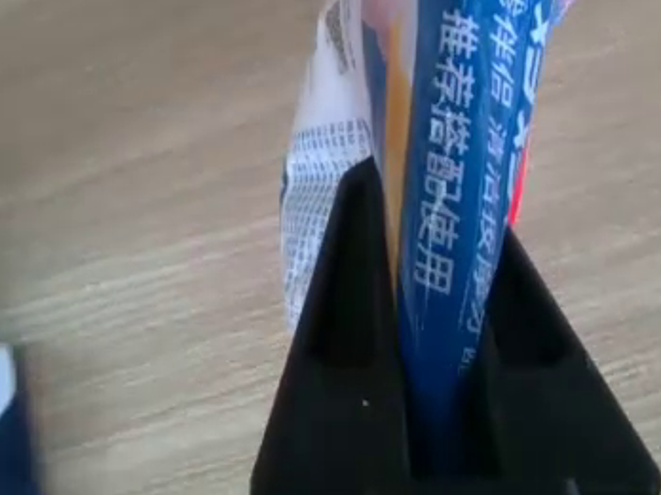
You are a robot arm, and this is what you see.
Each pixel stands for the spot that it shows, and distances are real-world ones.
direct distance point 342,463–point 517,8: 0.053 m.
lens-to-point 424,137 distance: 0.068 m.
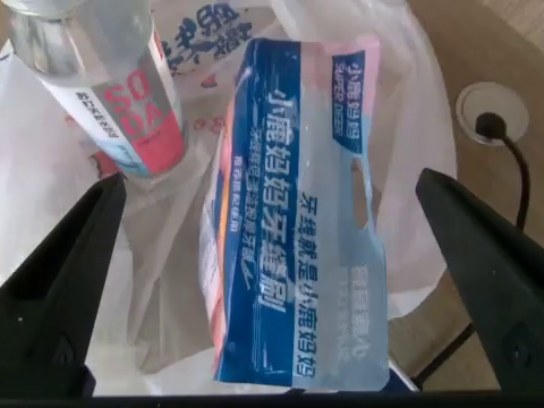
direct distance point 87,118–point 168,93: 0.045 m.
lens-to-point 187,275 distance: 0.271 m.
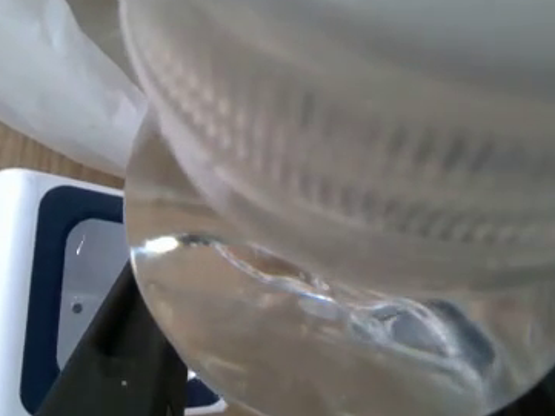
direct distance point 34,180–point 14,341: 0.065 m.
lens-to-point 45,189 distance: 0.203 m.
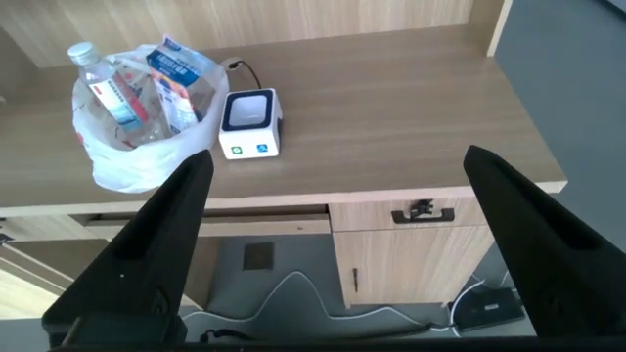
lens-to-point 40,301 distance: 0.941 m.
